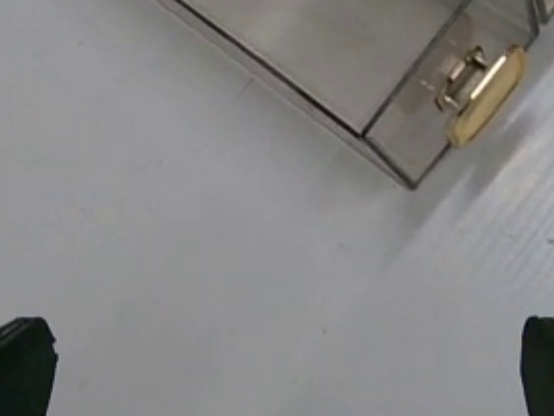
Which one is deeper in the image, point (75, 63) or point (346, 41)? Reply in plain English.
Probably point (75, 63).
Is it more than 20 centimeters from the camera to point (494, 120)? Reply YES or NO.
YES
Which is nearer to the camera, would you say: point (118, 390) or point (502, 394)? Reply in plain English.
That would be point (502, 394).
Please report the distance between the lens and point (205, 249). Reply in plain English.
Maybe 34.1 centimeters.
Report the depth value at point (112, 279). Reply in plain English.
Close to 35.7 centimeters.
